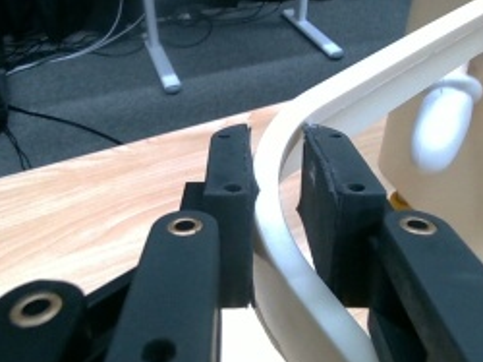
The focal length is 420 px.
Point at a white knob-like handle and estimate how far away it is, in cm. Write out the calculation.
Pixel: (441, 124)
Edges: (419, 108), (468, 127)
Span in pixels = sqrt((468 - 419)^2 + (127 - 108)^2) = 53 px
True span ≈ 2.5 cm
Distance from the camera = focal length * true span / span in pixels = 420 * 2.5 / 53 = 19.8 cm
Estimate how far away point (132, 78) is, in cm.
173.5
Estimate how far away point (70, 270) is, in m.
0.378
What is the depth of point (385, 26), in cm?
208.2
